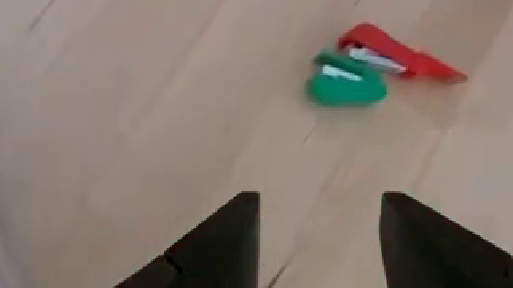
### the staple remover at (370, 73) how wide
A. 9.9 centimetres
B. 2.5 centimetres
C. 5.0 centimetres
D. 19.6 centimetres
B.

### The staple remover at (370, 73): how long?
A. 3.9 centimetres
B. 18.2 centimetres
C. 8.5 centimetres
A.

